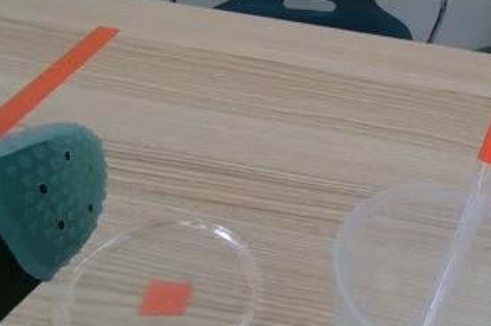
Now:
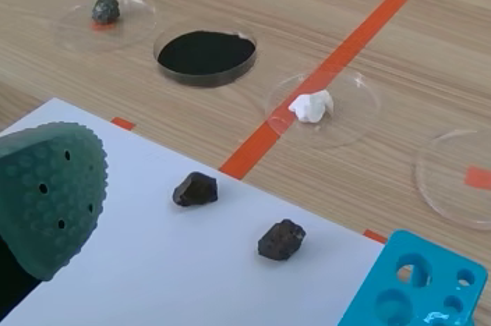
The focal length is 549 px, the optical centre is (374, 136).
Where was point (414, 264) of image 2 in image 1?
out of view
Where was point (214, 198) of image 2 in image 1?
out of view
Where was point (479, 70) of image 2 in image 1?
[184, 131]
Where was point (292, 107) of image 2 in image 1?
out of view
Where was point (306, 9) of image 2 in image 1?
out of view
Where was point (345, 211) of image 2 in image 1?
out of view
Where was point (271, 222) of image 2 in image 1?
out of view
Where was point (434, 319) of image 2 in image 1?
out of view
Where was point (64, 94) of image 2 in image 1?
out of view
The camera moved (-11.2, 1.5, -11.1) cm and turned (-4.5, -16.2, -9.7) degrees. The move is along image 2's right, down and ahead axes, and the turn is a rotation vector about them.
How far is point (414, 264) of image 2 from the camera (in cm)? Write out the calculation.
In image 1: out of view, so can't triangulate
Depth by eye: about 26.8 cm
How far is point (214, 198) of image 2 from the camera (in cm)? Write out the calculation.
In image 1: out of view, so can't triangulate
Depth by eye: about 36.9 cm
